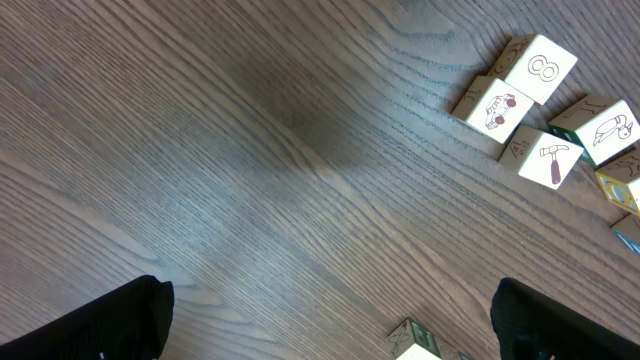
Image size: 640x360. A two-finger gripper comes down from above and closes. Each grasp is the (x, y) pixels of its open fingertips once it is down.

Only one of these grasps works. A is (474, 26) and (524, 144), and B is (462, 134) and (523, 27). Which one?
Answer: B

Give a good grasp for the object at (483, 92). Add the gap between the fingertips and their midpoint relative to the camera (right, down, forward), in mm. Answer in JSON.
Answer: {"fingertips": [[467, 65], [533, 111]], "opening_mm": 57, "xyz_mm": [120, -61, 215]}

